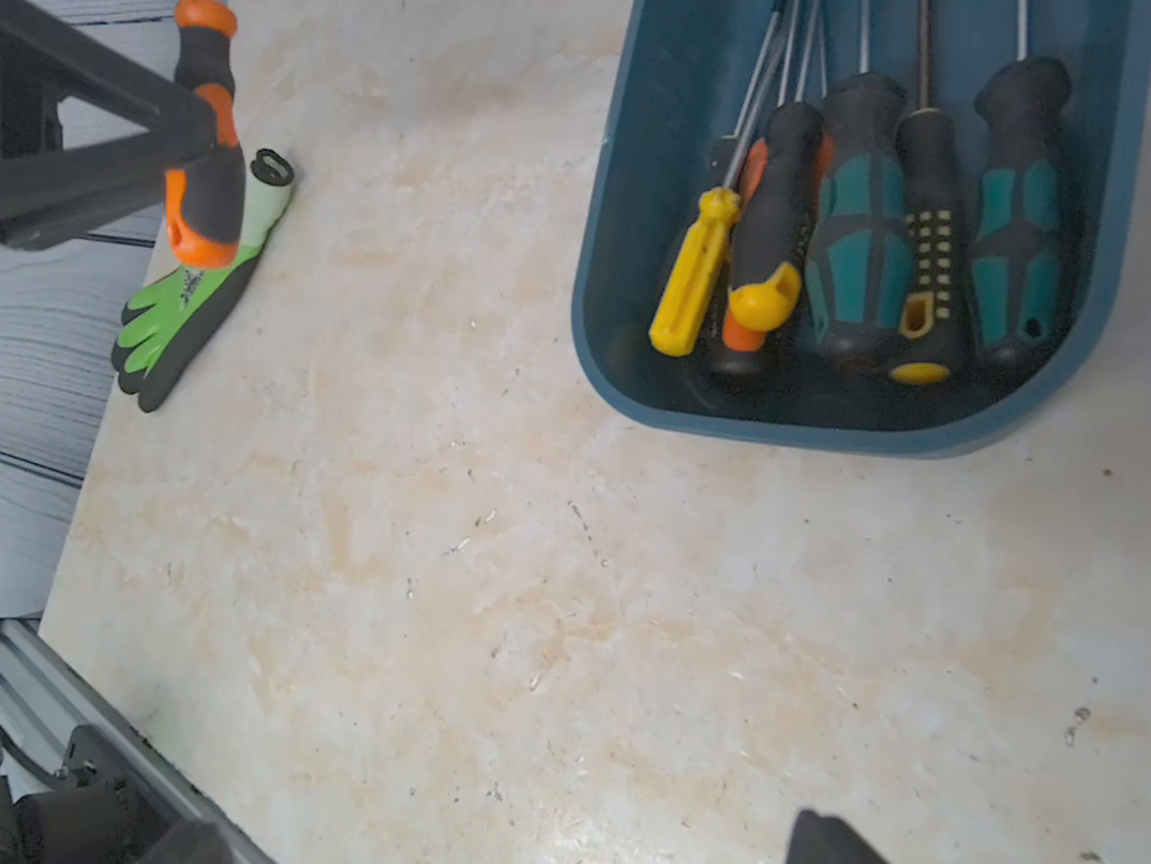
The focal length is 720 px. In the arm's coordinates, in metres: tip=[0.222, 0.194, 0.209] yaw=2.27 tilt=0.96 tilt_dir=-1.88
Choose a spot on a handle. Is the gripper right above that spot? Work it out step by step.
Handle: pixel (1022, 198)
Where the gripper would land: (869, 733)
Gap right in the picture ≈ 0.071 m
Gap up in the picture ≈ 0.151 m
Picture right, in the arm's axes = (cos(yaw), sin(yaw)) = (cos(2.27), sin(2.27)) = (-0.644, 0.765)
Picture up, in the arm's axes = (-sin(yaw), cos(yaw)) = (-0.765, -0.644)
Move = gap right × picture right + gap up × picture up = 0.071 × (-0.644, 0.765) + 0.151 × (-0.765, -0.644) = (-0.161, -0.043) m
New position = tip + move = (0.222, 0.194) + (-0.161, -0.043) = (0.061, 0.151) m
Length of the move = √((-0.161)² + (-0.043)²) = 0.167 m
Lined up (within 0.02 m)? 0.167 ≥ 0.02, so no
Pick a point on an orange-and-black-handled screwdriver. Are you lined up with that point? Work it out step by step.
Orange-and-black-handled screwdriver: pixel (200, 189)
Where the gripper would land: (869, 733)
Gap right in the picture ≈ -0.135 m
Gap up in the picture ≈ 0.152 m
Picture right, in the arm's axes = (cos(yaw), sin(yaw)) = (cos(2.27), sin(2.27)) = (-0.644, 0.765)
Picture up, in the arm's axes = (-sin(yaw), cos(yaw)) = (-0.765, -0.644)
Move = gap right × picture right + gap up × picture up = -0.135 × (-0.644, 0.765) + 0.152 × (-0.765, -0.644) = (-0.029, -0.201) m
New position = tip + move = (0.222, 0.194) + (-0.029, -0.201) = (0.193, -0.007) m
Length of the move = √((-0.029)² + (-0.201)²) = 0.203 m
Lined up (within 0.02 m)? 0.203 ≥ 0.02, so no
